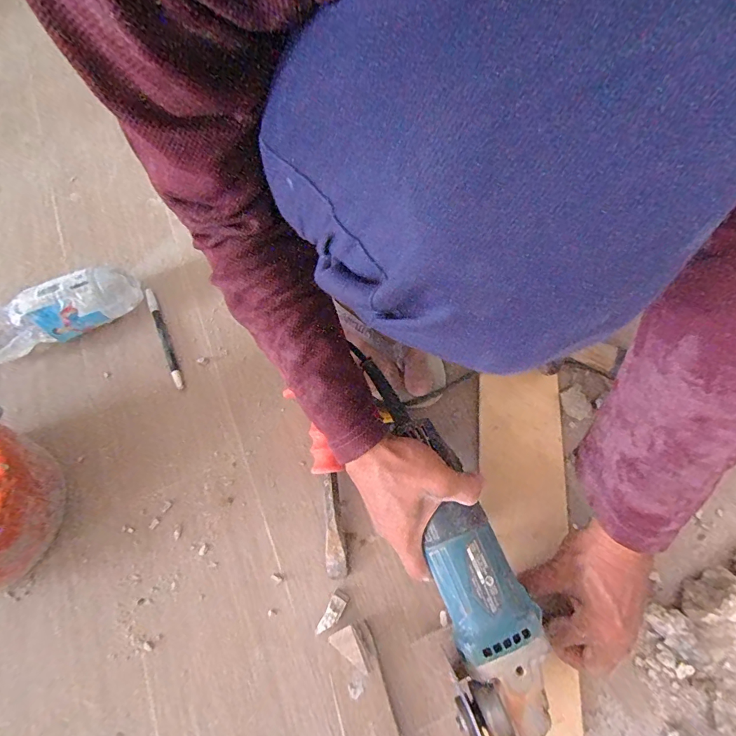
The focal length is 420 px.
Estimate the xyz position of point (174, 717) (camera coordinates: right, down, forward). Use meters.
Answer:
(-0.176, 0.318, 0.382)

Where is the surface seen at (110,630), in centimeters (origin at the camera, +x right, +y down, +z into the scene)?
(-25.0, 25.5, 40.7)

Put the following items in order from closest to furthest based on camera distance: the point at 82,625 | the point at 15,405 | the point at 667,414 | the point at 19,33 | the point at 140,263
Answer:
the point at 667,414 → the point at 82,625 → the point at 15,405 → the point at 140,263 → the point at 19,33

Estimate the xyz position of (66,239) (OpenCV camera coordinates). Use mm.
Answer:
(-421, -179, 585)

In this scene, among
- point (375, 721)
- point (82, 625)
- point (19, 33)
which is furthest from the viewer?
point (19, 33)

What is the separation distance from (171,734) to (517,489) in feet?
1.29

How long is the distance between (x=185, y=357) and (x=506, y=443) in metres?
0.39

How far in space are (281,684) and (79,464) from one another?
312 millimetres

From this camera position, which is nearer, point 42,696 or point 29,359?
point 42,696

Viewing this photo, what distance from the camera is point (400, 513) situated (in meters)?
0.33

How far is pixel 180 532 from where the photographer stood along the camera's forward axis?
1.440ft

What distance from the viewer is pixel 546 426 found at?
45.9 cm

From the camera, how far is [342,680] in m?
0.38

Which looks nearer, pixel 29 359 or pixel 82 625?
pixel 82 625

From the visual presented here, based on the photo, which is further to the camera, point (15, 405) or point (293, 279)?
point (15, 405)

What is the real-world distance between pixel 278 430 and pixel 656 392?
0.36 metres

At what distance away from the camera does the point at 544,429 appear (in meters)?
0.46

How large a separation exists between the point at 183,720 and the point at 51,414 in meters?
0.35

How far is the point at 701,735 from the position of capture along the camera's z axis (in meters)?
0.36

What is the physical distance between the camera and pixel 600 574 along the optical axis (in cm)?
33.0

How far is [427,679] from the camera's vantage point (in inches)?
15.07

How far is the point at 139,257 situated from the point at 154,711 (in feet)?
1.68

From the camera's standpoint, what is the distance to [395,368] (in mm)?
475
